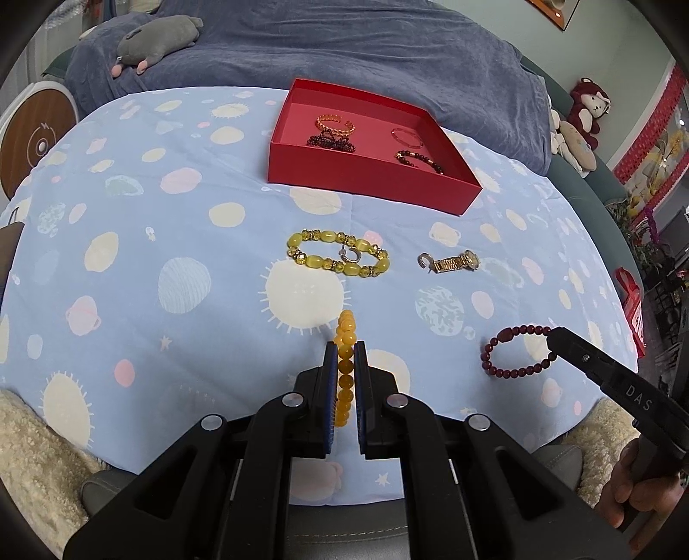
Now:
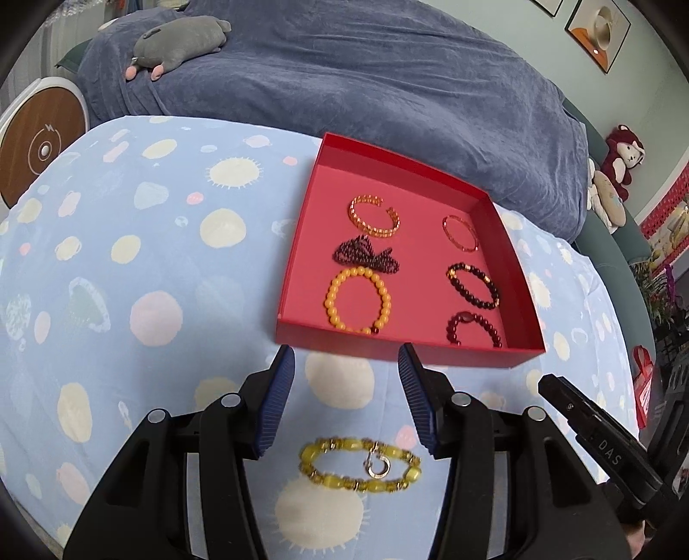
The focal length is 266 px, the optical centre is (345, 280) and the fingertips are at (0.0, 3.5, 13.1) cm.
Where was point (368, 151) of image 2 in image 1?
[329, 88]
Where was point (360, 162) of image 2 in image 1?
[323, 97]
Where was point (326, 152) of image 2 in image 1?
[296, 91]
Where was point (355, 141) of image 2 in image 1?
[316, 82]
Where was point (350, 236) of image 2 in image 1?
[317, 134]
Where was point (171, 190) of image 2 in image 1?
[184, 123]
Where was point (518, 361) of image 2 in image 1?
[464, 205]
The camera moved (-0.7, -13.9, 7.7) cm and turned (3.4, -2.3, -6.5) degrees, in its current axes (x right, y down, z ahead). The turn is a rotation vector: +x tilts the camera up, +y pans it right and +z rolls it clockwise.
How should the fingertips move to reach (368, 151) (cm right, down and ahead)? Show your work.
In image 1: (329, 88)
Lens distortion: too large to triangulate
Depth ≈ 29.6 cm
Right of the camera ≈ 2.9 cm
Down from the camera ≈ -15.7 cm
Offset = (right, down, depth) − fingertips = (2.9, -15.7, 29.6) − (0.0, 3.5, 13.1) = (2.9, -19.2, 16.5) cm
Between the fingers? no
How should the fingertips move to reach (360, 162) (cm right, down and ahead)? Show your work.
In image 1: (323, 97)
Lens distortion: too large to triangulate
Depth ≈ 30.9 cm
Right of the camera ≈ 1.9 cm
Down from the camera ≈ -14.7 cm
Offset = (right, down, depth) − fingertips = (1.9, -14.7, 30.9) − (0.0, 3.5, 13.1) = (1.9, -18.2, 17.8) cm
Between the fingers? no
